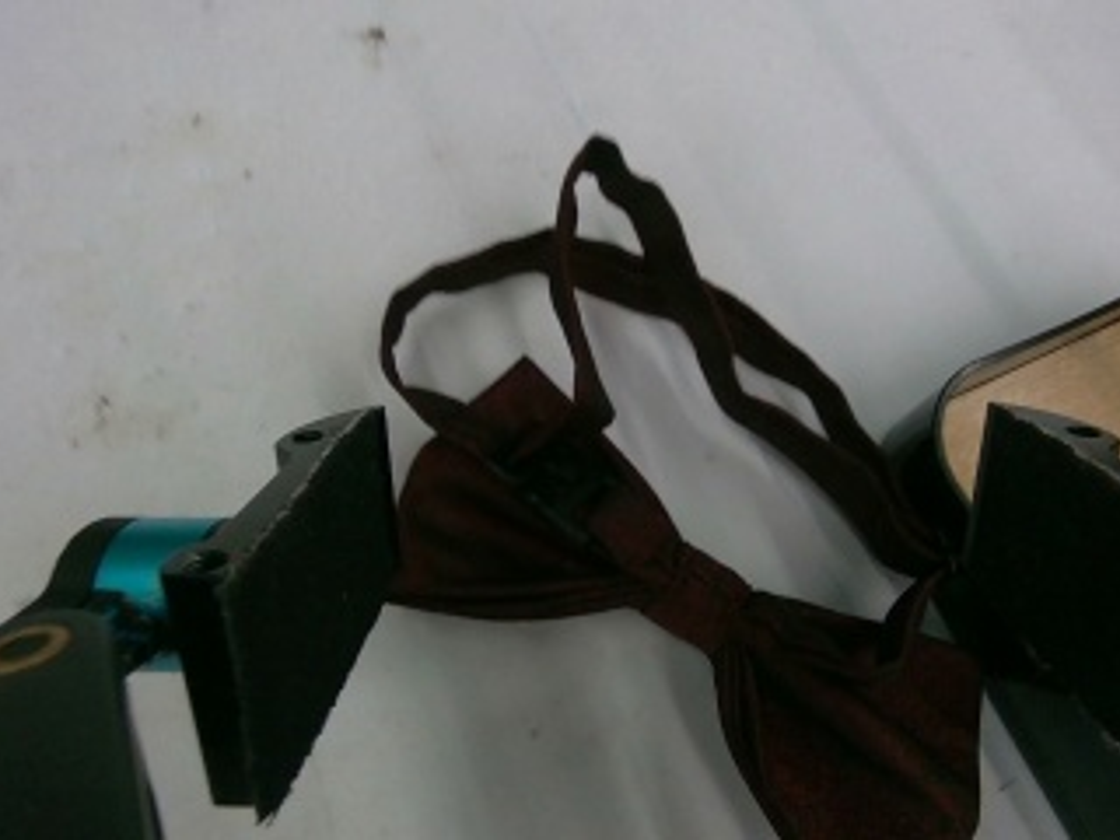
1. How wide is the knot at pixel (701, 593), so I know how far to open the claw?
0.5 inches
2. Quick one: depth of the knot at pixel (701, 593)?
5.5 inches
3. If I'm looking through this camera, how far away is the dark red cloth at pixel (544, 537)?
5.5 inches
